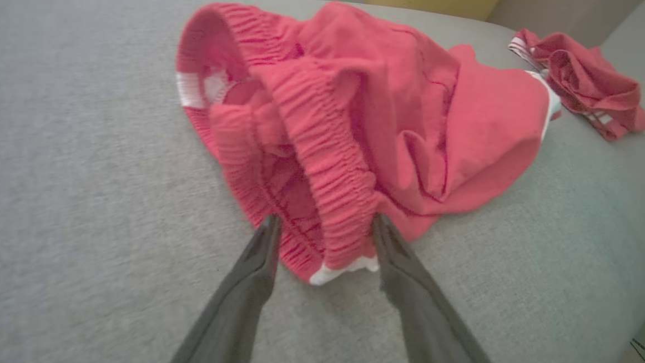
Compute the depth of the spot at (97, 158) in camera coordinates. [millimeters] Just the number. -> 137
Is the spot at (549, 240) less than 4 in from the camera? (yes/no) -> no
